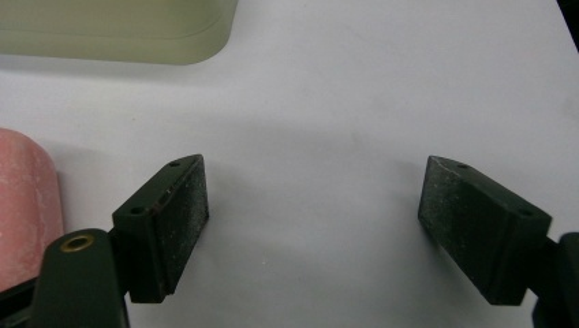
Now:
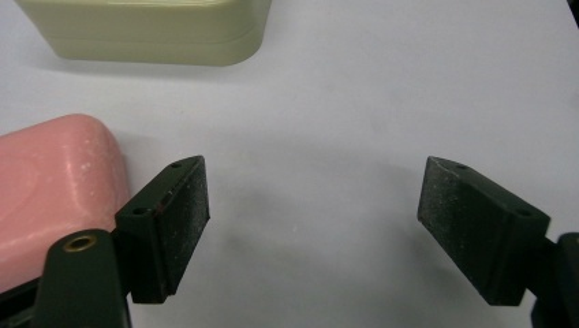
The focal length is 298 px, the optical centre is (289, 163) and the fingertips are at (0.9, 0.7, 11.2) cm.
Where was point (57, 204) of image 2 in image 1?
out of view
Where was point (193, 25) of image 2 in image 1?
[144, 16]
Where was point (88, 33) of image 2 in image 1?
[13, 22]
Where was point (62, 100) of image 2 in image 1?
out of view
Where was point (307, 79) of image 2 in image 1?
[281, 81]
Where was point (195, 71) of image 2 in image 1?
[151, 70]
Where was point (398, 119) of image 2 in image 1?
[383, 126]
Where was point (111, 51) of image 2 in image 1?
[46, 45]
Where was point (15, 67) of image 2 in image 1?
out of view
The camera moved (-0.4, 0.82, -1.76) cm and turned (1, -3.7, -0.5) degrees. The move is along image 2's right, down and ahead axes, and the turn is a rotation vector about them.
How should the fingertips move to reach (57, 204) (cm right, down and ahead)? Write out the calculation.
In image 1: out of view, so can't triangulate
Estimated depth ≈ 8.9 cm
Right of the camera = (x - centre x) × depth / focal length = (57 - 289) × 8.9 / 298 = -6.9 cm
Down from the camera = (y - centre y) × depth / focal length = (204 - 163) × 8.9 / 298 = 1.2 cm
Offset = (right, down, depth) - fingertips = (-6.9, 1.2, 8.9) - (0.9, 0.7, 11.2) = (-7.8, 0.5, -2.3) cm
Would the fingertips close on that exact spot? no
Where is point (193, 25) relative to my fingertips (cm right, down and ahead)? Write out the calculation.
In image 1: (144, 16)
Lens distortion: small
Corrected for the turn = (144, 16) rotated by (-1, 3.7, 0.5) degrees = (169, 25)
Shift in x = 169 - 193 = -24 px
Pixels from centre = 169 - 289 = -120 px
Depth = (focal length × move right - pixels from centre × move ahead) / shift = (298 × (-0.4) - (-120) × (-1.76)) / (-24) = (-119.2 - 211.2) / (-24) = -330.4 / (-24) = 13.8 cm
Right of the camera = (x - centre x) × depth / focal length = (193 - 289) × 13.8 / 298 = -4.4 cm
Down from the camera = (y - centre y) × depth / focal length = (25 - 163) × 13.8 / 298 = -6.4 cm
Offset = (right, down, depth) - fingertips = (-4.4, -6.4, 13.8) - (0.9, 0.7, 11.2) = (-5.3, -7.1, 2.6) cm
Would the fingertips close on that exact spot? no
